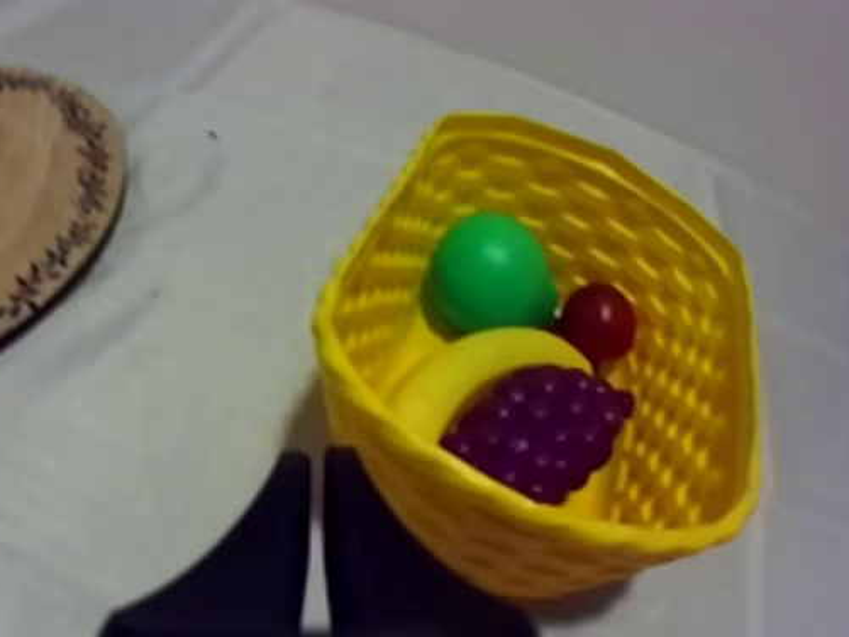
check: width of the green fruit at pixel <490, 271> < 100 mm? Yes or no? yes
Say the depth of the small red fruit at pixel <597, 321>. The photo places the small red fruit at pixel <597, 321> at a depth of 342 mm.
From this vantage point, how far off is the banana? The banana has a depth from the camera of 315 mm.
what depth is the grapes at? The grapes sit 278 mm from the camera.
